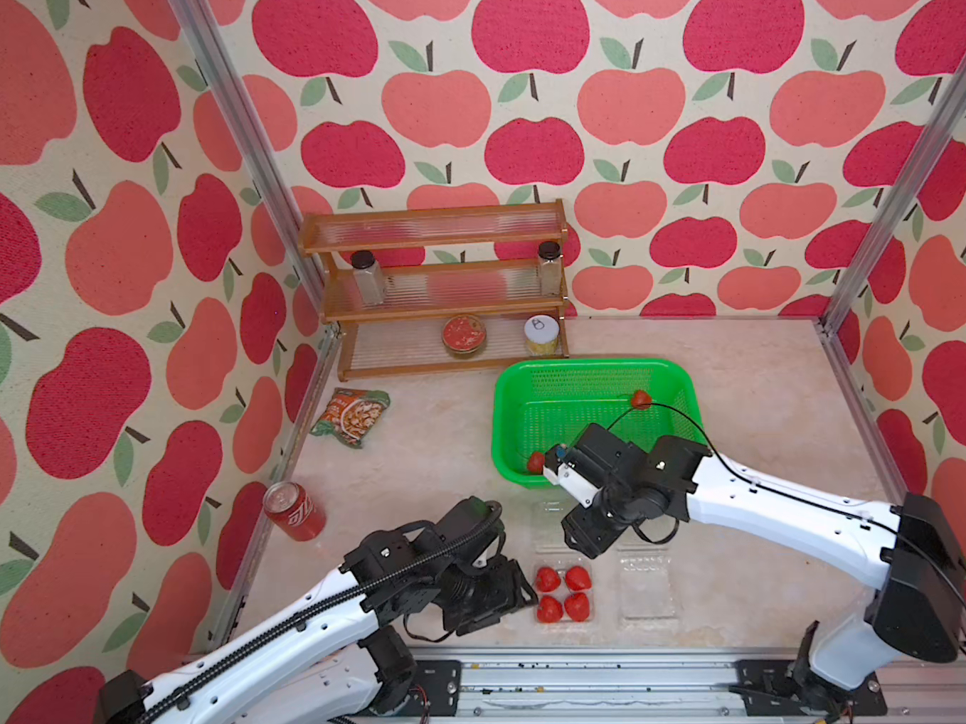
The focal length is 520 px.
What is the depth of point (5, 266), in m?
0.52
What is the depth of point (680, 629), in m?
0.81
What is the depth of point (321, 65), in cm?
84.6
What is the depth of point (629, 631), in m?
0.81
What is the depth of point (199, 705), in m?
0.42
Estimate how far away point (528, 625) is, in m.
0.81
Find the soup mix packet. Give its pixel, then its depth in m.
(351, 415), 1.040 m
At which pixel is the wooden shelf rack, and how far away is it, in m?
(408, 291), 1.168 m
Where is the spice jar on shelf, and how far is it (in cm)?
(550, 260), 100.2 cm
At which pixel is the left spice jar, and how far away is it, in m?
(365, 264), 0.986 m
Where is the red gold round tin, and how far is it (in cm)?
(464, 336), 113.8 cm
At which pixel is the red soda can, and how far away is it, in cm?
(288, 505), 81.9 cm
